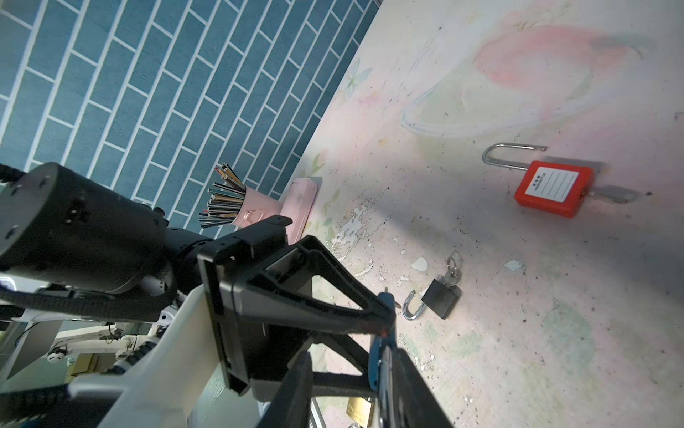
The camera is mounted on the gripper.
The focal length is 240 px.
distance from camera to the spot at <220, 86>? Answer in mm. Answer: About 572 mm
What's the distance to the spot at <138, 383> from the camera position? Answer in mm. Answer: About 95 mm
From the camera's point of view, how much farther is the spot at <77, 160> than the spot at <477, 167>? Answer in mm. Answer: About 211 mm
